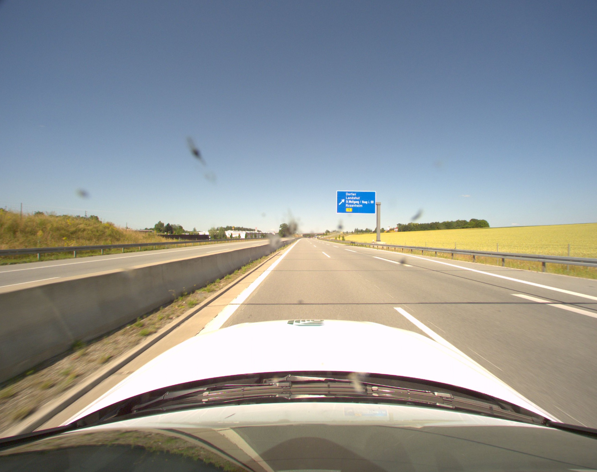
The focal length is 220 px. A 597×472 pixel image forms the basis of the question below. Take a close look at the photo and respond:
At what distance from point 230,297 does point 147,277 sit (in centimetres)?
191

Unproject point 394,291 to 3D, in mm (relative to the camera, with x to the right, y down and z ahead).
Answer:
(2513, 1545, 6141)

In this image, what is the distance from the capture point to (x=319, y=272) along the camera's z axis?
9338 mm

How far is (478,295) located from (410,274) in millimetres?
3243

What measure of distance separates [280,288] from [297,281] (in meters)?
1.10

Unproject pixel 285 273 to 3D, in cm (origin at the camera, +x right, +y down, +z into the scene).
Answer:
(-72, 159, 929)

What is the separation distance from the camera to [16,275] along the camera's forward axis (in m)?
8.17

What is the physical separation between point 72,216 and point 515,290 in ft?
109

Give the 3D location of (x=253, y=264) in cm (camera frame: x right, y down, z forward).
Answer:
(-265, 156, 1193)

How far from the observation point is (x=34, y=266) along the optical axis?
36.1 feet

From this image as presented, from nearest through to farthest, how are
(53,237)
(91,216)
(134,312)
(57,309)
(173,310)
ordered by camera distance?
1. (57,309)
2. (134,312)
3. (173,310)
4. (53,237)
5. (91,216)

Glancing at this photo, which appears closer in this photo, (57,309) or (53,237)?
(57,309)

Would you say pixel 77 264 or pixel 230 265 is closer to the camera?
pixel 230 265

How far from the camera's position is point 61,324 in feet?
9.56

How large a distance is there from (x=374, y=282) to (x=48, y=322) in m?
7.30

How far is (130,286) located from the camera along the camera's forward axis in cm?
413

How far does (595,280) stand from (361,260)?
9.39m

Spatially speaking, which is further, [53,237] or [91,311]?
[53,237]

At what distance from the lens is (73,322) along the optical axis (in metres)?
3.02

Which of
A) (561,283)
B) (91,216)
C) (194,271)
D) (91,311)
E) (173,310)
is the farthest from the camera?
(91,216)

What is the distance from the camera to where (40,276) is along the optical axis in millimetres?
8002

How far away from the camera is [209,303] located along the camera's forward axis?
5248mm

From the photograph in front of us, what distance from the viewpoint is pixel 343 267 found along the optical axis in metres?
11.1
